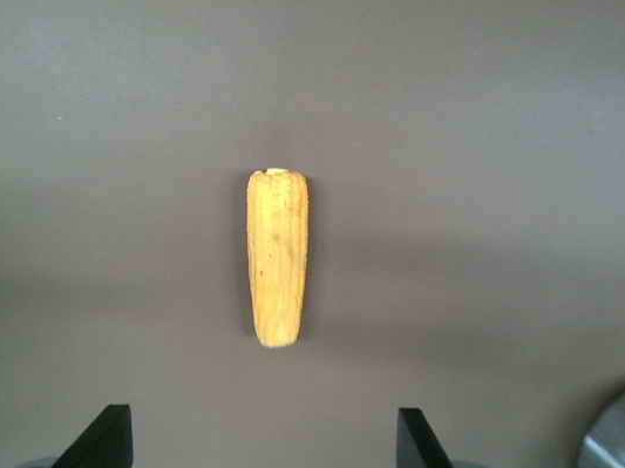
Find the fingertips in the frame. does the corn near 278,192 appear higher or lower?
higher

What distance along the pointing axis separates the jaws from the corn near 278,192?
206 mm

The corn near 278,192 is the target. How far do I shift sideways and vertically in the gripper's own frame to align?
left: 3 mm / up: 85 mm

